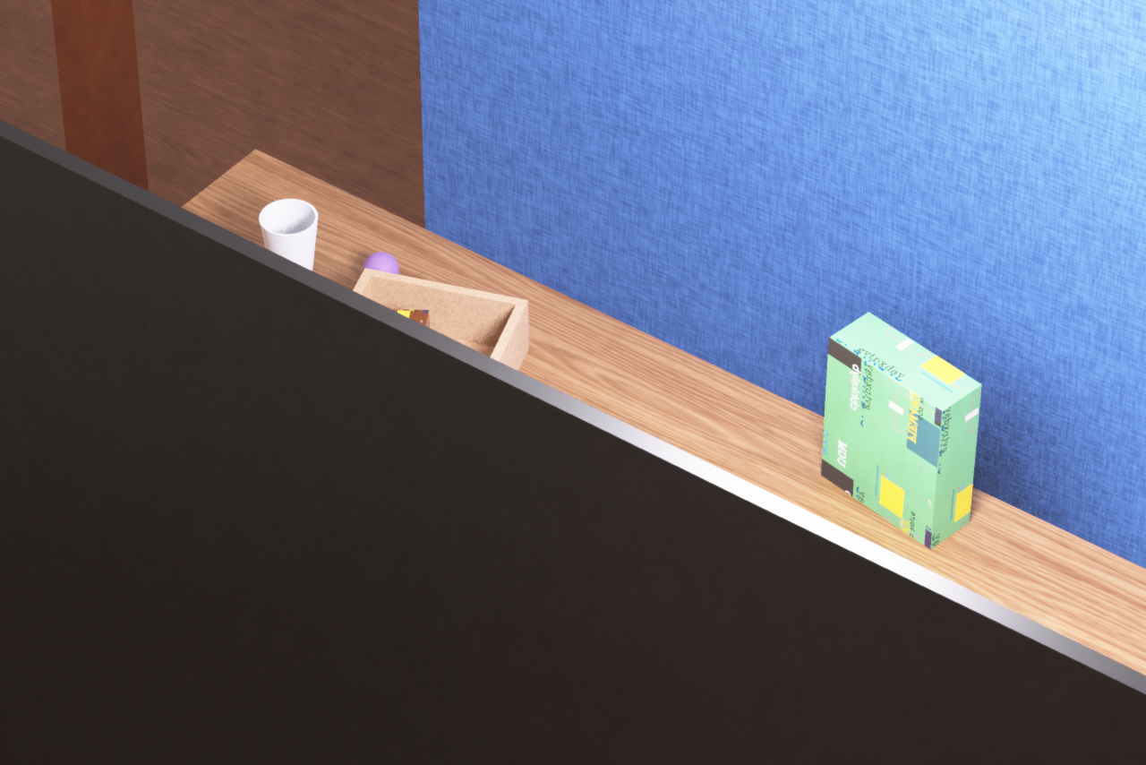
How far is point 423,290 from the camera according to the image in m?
4.687

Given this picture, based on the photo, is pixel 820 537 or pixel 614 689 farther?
pixel 614 689

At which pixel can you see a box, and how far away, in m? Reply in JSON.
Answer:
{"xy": [900, 429], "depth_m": 4.394}

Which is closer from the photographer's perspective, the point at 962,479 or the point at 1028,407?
the point at 962,479

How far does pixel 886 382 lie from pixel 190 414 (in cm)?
77.2

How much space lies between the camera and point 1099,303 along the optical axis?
475.2 cm

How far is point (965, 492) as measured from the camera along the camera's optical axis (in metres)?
4.450

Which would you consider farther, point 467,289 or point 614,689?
point 467,289

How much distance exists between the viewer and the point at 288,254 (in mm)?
4757

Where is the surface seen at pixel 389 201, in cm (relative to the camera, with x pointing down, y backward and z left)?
(-28.8, -639.4, 29.1)

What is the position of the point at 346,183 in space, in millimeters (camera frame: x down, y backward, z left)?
(-318, -6428, 362)

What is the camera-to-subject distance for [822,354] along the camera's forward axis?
510.1cm

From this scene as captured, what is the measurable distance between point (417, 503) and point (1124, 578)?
88.5 cm

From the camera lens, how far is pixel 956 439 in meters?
4.376

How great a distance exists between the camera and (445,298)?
4.685 metres

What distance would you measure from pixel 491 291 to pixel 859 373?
57.4 centimetres

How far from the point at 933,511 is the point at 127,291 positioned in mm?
941

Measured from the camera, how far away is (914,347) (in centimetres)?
440.1
